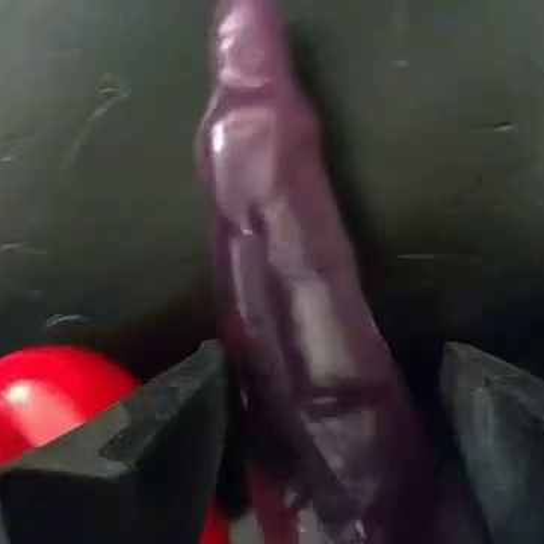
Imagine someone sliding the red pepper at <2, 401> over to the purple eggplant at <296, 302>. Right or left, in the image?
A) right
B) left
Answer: A) right
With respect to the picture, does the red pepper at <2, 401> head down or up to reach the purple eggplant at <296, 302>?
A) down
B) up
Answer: B) up
